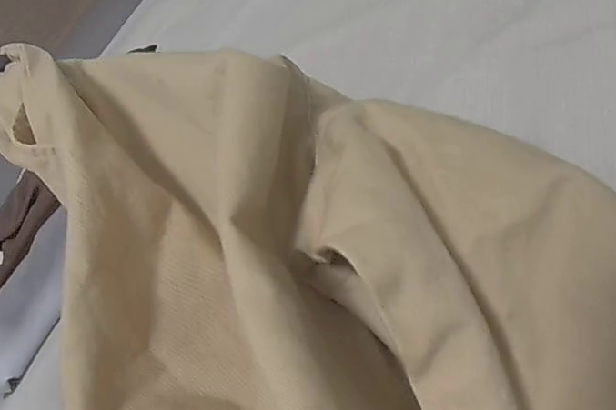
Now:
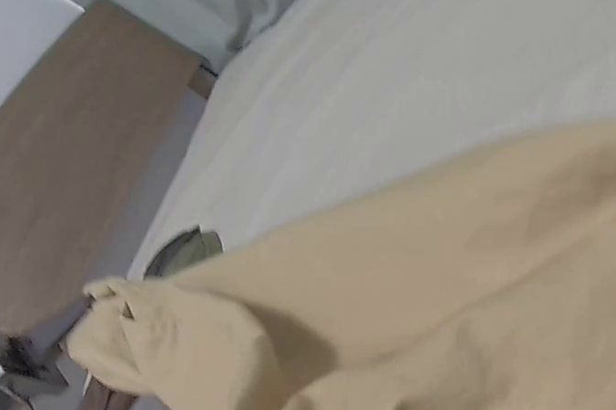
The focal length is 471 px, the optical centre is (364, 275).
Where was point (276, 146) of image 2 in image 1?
out of view
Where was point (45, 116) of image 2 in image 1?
out of view
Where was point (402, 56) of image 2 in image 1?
out of view
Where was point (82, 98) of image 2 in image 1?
out of view
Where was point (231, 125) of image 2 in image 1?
out of view
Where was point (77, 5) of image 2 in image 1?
out of view
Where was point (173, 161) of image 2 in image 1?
out of view
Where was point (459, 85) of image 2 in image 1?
out of view
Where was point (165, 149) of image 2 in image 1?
out of view
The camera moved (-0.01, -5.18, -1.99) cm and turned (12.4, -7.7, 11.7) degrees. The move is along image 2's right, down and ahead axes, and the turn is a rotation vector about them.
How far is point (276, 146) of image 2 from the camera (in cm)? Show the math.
In image 1: out of view, so can't triangulate
Estimated depth ≈ 65.5 cm
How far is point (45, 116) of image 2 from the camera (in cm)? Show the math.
In image 1: out of view, so can't triangulate
Estimated depth ≈ 102.4 cm
